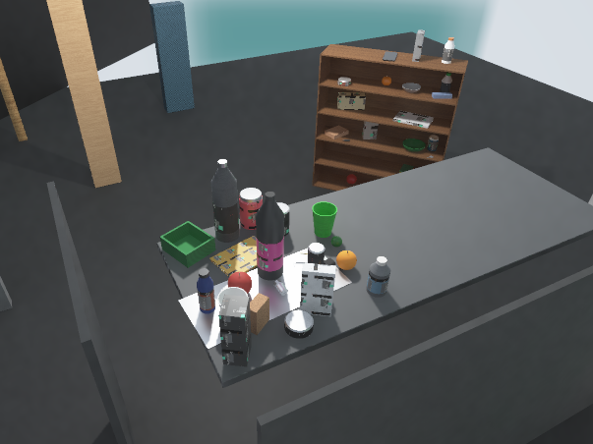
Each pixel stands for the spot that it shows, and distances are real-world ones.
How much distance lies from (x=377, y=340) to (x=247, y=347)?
134.8 centimetres

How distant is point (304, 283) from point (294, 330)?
0.447 ft

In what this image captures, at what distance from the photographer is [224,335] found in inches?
48.43

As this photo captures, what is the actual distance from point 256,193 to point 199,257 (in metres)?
0.313

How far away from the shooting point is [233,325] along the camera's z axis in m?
1.204

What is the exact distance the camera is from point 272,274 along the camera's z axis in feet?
5.106

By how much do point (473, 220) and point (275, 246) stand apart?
33.05 inches

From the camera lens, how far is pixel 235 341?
1240 mm

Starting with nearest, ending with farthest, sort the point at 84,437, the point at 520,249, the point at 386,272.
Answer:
the point at 386,272 → the point at 520,249 → the point at 84,437

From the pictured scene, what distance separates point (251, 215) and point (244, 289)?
1.152 feet

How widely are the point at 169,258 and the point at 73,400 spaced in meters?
1.018

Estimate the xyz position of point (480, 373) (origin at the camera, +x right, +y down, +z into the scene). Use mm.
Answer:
(508, 421, 1363)

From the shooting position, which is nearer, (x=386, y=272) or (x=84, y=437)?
(x=386, y=272)

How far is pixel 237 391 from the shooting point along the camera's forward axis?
2.206m

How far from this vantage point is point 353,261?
1590 mm

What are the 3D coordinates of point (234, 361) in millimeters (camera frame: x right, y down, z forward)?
(-168, 380, 1293)

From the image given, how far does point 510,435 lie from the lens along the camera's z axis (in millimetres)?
1886

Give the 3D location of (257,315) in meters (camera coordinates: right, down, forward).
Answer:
(-0.111, 0.264, 1.341)

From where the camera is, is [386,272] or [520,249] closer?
[386,272]

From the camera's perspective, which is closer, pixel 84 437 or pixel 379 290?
pixel 379 290

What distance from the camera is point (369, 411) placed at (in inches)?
45.32

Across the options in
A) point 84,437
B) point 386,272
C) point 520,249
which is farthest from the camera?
point 84,437

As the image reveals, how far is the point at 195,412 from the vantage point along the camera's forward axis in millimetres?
2114
